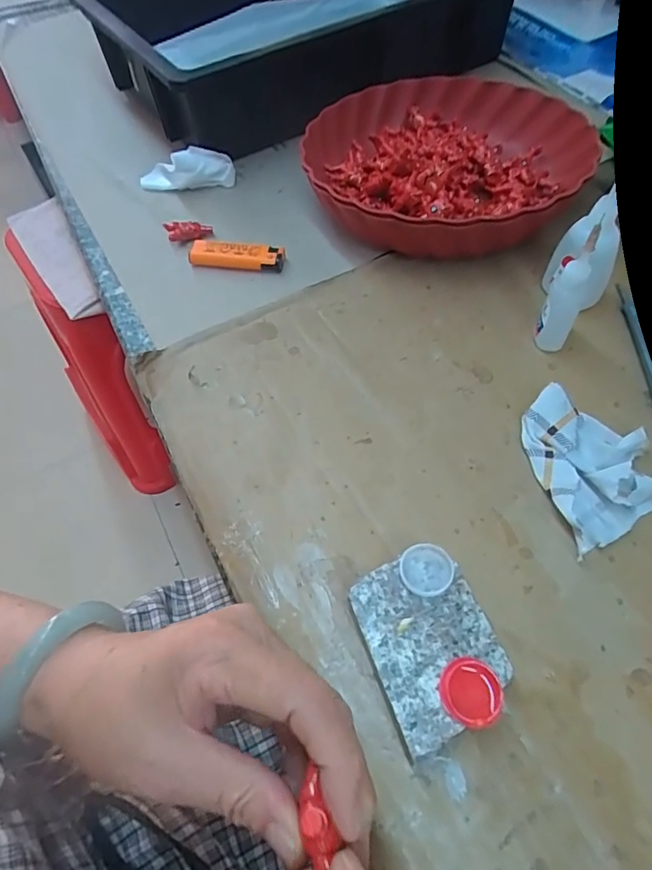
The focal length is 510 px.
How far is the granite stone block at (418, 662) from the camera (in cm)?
25.5
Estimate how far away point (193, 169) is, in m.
0.481
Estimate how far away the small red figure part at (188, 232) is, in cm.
45.1
